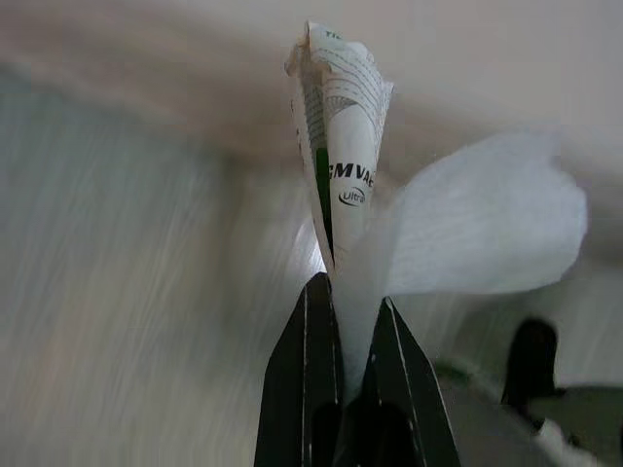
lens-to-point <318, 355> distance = 7.1 cm
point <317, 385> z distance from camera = 6.7 cm
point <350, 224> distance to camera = 8.6 cm
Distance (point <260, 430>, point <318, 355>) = 1.6 cm
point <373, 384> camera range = 6.8 cm
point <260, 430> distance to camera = 6.2 cm
